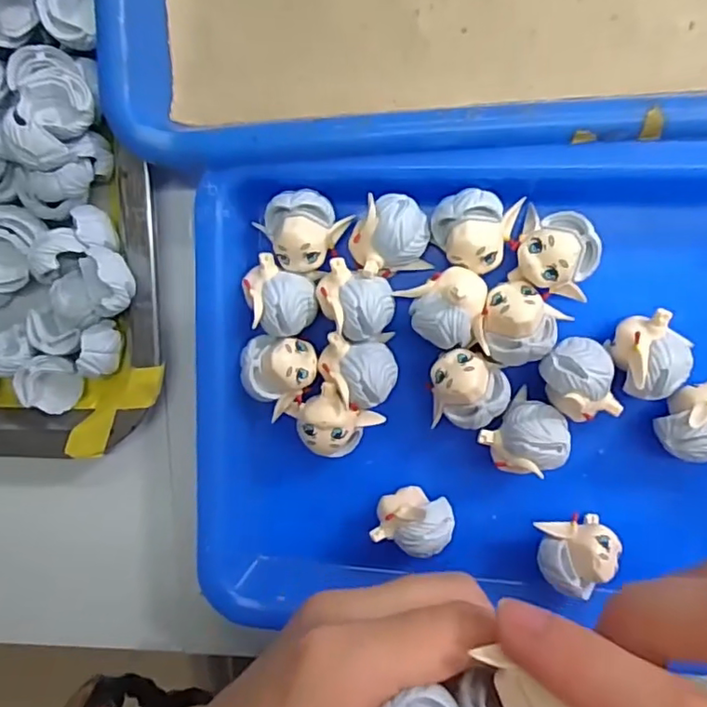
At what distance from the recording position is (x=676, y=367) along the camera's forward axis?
0.623 ft

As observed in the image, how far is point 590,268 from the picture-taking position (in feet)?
0.646

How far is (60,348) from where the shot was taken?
0.754 ft

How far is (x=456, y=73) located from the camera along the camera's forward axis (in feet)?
0.685

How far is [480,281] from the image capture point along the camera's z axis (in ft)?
0.652

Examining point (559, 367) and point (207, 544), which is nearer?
point (559, 367)

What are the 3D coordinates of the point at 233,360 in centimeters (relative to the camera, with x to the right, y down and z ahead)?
(-4.4, 0.3, 21.4)

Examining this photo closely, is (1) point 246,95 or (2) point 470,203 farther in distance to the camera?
(1) point 246,95

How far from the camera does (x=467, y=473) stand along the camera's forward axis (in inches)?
8.61

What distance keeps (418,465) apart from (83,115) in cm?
17.3

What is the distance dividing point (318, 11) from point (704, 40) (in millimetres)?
133

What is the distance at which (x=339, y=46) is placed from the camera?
21.4 centimetres

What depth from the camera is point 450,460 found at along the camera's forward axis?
21.9 centimetres

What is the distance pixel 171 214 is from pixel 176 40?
63mm

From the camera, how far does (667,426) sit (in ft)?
0.642

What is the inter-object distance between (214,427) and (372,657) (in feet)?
0.324

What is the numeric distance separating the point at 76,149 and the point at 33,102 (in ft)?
0.068

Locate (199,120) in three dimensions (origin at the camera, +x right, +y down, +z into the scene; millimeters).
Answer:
(-57, -87, 217)

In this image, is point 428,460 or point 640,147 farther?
point 428,460

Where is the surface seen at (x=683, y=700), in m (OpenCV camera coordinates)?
(0.067, 0.070, 0.118)

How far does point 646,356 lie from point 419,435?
83mm
